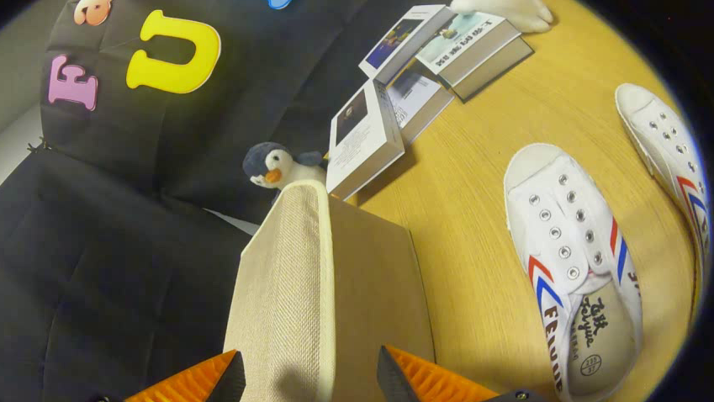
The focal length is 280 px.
> Let me know the depth of point column 113, row 84. (Unit: m)
0.574 m.
> Does point column 215, row 92 lie beyond 2 m of the camera?
Nope.
> Does point column 271, row 119 or point column 449, row 181 sit farther from the camera?
Point column 271, row 119.
> Give me the depth of point column 161, row 393. (Unit: m)
0.060 m.
